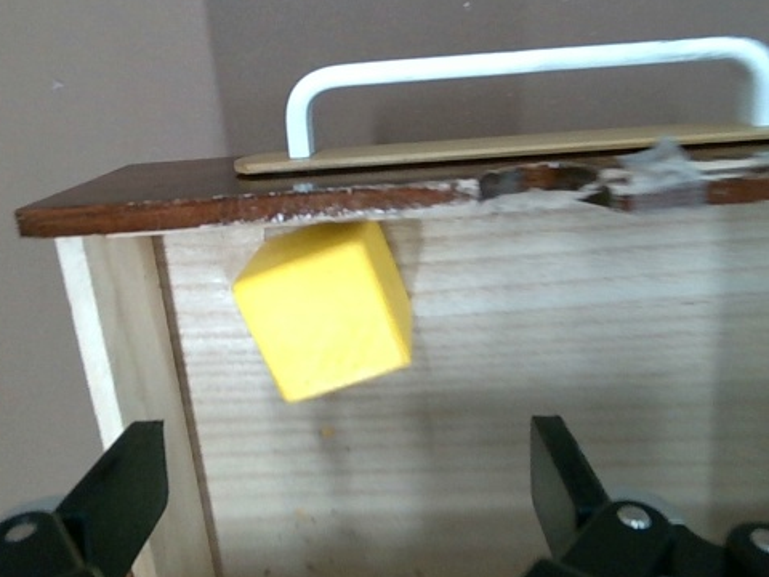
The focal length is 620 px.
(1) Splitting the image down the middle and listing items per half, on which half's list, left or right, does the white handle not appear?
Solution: left
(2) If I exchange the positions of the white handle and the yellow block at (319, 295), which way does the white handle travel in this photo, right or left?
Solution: left
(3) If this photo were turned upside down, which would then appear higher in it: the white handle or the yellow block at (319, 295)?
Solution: the yellow block
